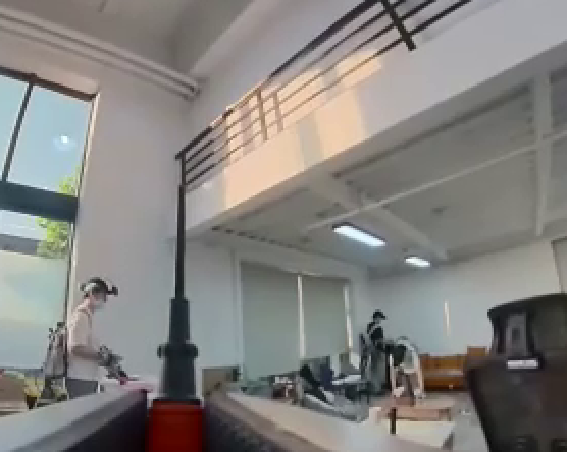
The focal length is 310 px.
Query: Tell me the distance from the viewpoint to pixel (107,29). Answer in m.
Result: Somewhere near 3.868 m.
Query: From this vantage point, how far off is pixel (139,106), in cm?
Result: Close to 405.0 cm.
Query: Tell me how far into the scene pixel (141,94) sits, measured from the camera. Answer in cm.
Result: Estimated at 413.1 cm.
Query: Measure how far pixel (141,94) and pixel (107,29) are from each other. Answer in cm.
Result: My estimate is 130.7 cm.
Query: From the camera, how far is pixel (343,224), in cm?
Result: I'd estimate 383.0 cm.
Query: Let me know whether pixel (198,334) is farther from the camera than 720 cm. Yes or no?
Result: no
